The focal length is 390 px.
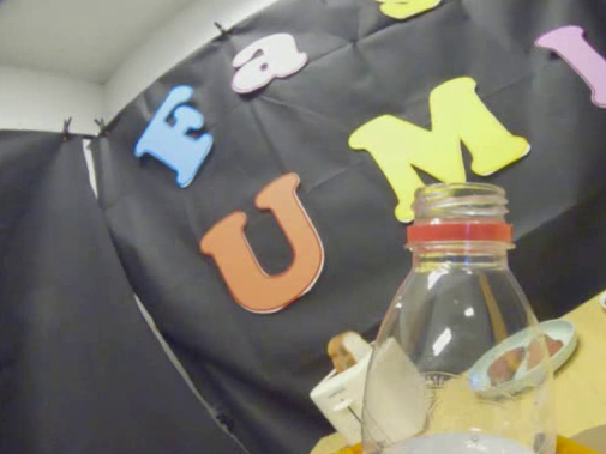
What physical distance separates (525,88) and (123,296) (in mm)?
1183

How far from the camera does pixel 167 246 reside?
3.496ft

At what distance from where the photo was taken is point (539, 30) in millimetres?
775

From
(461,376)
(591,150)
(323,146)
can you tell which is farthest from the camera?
(323,146)

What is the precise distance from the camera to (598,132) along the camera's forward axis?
2.191 feet

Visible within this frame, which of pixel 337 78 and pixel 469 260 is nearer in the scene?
pixel 469 260

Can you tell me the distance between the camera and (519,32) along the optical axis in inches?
31.28

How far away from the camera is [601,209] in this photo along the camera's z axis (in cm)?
64.8

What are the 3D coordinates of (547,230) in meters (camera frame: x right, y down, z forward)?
(0.489, -0.005, 0.686)

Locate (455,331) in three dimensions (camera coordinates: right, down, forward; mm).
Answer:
(37, 29, 88)

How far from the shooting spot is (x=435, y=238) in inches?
3.88

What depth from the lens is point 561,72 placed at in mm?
728

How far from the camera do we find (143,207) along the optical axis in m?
1.12

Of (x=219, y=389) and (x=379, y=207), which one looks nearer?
(x=379, y=207)

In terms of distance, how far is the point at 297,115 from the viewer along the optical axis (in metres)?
0.99

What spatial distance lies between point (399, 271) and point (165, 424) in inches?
28.52

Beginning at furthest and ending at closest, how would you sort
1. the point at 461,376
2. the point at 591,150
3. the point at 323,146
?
the point at 323,146, the point at 591,150, the point at 461,376

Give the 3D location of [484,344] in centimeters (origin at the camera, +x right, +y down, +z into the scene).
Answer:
(4.3, 3.3, 8.4)

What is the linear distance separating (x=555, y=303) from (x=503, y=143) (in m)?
0.42

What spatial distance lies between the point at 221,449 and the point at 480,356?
101.9 centimetres

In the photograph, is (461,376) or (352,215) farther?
(352,215)

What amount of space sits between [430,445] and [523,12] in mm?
1153

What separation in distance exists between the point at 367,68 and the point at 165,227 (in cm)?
71.3
